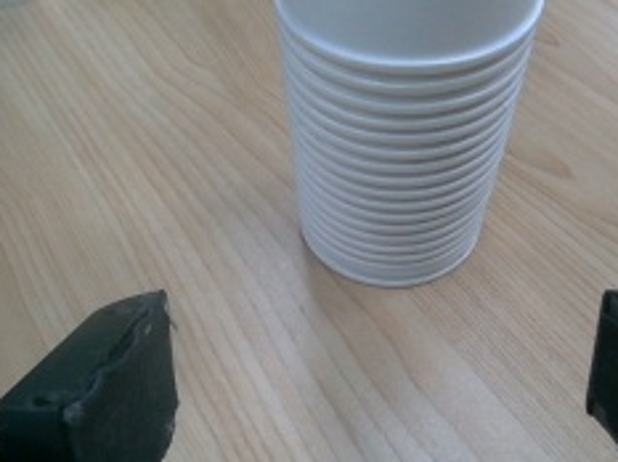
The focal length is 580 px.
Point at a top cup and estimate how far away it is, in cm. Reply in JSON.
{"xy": [385, 22], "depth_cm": 13.0}
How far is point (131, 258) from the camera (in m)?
0.226
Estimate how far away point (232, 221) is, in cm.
23.5
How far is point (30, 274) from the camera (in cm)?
22.4
